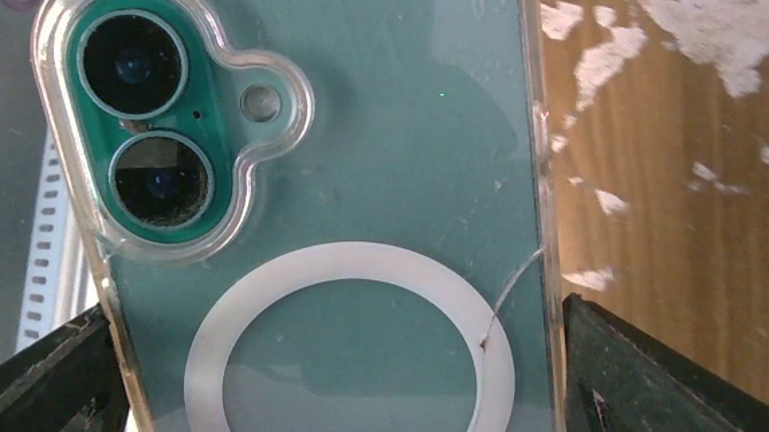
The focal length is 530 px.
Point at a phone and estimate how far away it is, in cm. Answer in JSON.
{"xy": [295, 116], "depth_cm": 7.7}
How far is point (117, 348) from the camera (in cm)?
8.5
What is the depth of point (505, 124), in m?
0.078
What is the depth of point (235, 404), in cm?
8.6
